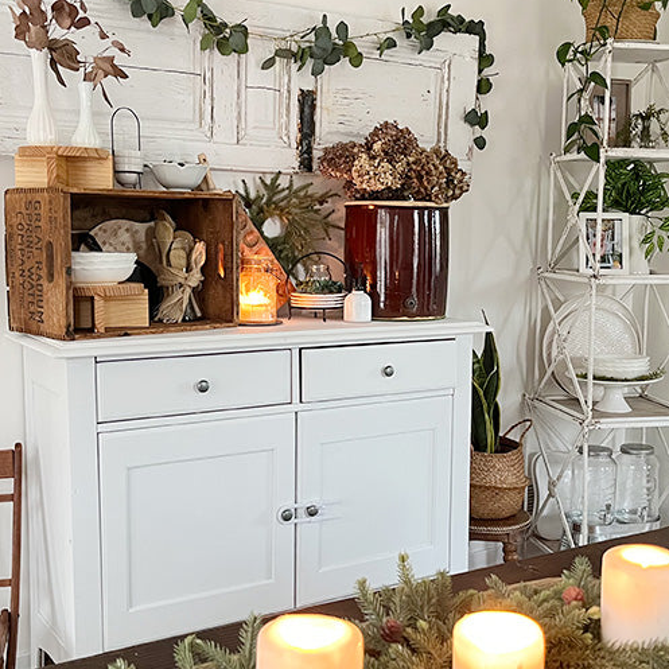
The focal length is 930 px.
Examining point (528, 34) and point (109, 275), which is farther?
point (528, 34)

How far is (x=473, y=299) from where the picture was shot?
3.16 meters

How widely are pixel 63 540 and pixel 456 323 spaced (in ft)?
3.82

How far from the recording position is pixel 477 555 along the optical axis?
10.6ft

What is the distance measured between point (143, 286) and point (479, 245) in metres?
1.32

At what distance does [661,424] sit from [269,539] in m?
1.36

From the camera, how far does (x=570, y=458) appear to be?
3.02 metres

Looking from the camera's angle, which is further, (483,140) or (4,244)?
(483,140)

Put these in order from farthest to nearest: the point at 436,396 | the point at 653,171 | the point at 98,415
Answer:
the point at 653,171 → the point at 436,396 → the point at 98,415

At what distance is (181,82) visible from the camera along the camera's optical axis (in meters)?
2.54

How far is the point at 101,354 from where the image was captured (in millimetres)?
2078

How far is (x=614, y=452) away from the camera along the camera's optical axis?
338cm

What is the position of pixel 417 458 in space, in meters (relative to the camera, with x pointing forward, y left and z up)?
(2.56, -0.23, -0.34)

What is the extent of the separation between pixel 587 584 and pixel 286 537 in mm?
1387

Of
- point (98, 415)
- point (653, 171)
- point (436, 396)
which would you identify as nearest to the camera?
point (98, 415)

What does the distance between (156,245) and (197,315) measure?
0.22 metres

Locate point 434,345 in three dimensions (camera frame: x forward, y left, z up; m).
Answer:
(2.55, -0.27, -0.03)

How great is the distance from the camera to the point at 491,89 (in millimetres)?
3073

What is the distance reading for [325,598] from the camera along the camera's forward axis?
2432 millimetres

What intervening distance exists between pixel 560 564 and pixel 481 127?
6.14 ft

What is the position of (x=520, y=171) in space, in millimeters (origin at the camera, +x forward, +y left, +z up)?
(3184, -640, 561)

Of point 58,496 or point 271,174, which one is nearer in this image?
point 58,496

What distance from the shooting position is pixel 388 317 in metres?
2.62
